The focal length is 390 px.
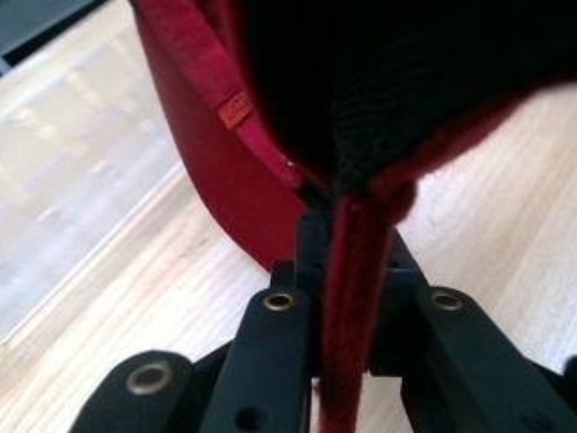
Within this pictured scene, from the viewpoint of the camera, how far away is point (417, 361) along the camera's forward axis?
0.074m

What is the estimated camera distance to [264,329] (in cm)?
6.7

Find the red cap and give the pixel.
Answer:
(298,116)

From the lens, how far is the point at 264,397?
0.052 metres

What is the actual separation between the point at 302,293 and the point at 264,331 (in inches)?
0.53

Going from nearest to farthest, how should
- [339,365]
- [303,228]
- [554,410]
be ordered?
[554,410], [339,365], [303,228]

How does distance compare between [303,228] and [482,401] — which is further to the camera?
[303,228]

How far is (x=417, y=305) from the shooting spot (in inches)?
2.88

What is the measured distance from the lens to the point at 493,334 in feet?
0.207

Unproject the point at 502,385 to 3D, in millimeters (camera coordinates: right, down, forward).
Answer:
(29, 23, 53)

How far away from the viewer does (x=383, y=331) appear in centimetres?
7.9

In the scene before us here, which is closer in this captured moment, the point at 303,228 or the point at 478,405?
the point at 478,405

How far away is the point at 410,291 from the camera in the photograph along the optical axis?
0.077 meters

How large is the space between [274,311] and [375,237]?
0.024 metres

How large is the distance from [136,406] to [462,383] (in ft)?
0.147

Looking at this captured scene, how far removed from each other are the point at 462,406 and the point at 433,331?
0.045ft

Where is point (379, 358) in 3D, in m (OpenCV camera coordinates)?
(0.019, 0.030, 0.081)

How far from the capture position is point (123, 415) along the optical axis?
5.1 cm
